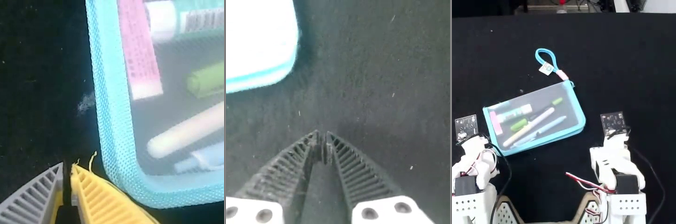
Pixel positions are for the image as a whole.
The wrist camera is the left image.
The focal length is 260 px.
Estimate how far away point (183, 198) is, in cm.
12.6
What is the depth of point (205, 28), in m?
0.144
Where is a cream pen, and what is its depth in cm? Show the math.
Location: (213, 117)
Edges: (212, 107), (223, 127)
Span in the image = √((223 − 212)² + (127 − 107)²) = 23 px
Real span ≈ 1.3 cm
Distance from the camera = focal length × real span ÷ span in the image = 260 × 1.3 ÷ 23 = 14.7 cm
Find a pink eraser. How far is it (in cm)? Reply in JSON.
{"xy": [138, 47], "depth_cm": 13.9}
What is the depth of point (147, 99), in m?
0.142
